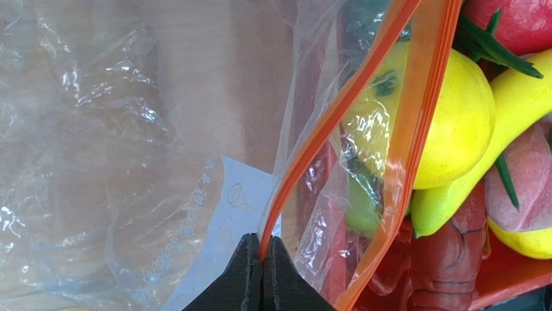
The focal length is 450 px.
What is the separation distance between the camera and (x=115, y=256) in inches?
12.32

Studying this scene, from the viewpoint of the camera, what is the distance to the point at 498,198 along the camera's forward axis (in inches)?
11.80

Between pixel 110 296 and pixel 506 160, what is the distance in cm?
28.5

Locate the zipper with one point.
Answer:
[357,90]

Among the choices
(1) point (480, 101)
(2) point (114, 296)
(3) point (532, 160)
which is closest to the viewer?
(1) point (480, 101)

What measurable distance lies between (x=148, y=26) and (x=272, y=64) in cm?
8.9

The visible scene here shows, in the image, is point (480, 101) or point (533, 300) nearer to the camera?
point (480, 101)

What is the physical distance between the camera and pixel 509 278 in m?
0.378

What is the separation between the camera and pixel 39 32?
10.45 inches

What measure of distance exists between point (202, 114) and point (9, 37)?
0.124m

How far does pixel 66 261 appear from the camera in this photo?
301 millimetres

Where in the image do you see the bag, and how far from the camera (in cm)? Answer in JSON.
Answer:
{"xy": [107, 142], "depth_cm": 29.4}

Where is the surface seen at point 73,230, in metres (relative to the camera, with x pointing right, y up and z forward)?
(-0.138, -0.051, 0.299)

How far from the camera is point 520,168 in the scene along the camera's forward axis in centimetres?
28.6

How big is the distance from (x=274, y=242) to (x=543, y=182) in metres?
0.230

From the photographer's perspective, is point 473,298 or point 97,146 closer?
point 97,146

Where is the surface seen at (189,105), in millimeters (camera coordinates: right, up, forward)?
(-59, 34, 310)

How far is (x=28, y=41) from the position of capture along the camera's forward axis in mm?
264

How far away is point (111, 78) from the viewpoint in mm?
287
